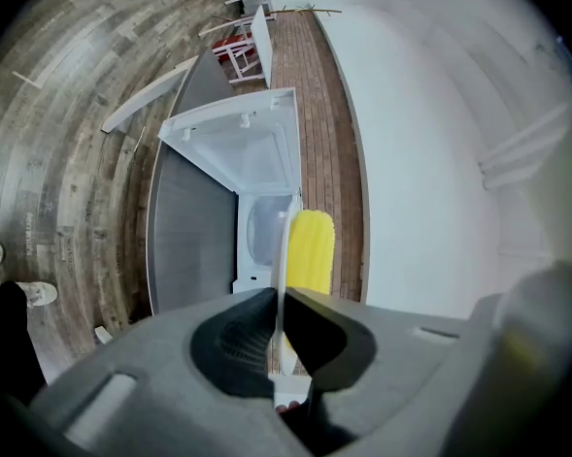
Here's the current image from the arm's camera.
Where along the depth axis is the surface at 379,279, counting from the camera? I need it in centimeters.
80.6 centimeters
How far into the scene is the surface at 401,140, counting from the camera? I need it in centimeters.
79.0 centimeters
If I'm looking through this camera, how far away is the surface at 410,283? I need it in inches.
30.7 inches
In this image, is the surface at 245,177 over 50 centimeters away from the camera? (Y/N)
N
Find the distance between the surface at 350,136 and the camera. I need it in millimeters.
958 millimeters
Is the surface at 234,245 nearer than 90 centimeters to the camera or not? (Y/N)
Y
